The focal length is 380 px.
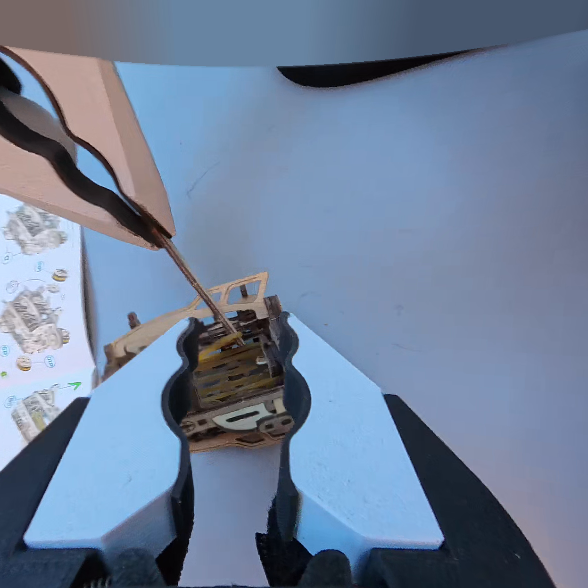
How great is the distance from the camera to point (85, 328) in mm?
229

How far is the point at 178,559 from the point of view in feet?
0.59

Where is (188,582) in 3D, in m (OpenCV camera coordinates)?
(-0.056, 0.156, 0.178)

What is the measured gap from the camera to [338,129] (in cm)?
26.2

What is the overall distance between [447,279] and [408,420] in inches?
5.91

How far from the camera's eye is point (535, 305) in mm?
214

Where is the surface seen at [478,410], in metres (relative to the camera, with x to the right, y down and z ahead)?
(0.091, 0.060, 0.198)

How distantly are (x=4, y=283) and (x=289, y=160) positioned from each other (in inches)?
8.40

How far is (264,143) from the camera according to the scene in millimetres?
265

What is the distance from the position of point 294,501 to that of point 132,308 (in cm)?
20.2

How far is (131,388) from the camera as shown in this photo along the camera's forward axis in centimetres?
8.9

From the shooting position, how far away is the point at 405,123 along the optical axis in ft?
0.84

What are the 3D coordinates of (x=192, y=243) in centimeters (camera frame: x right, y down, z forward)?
(-6.7, -3.1, 24.7)

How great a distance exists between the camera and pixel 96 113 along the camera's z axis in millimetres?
124

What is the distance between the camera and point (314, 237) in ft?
0.79
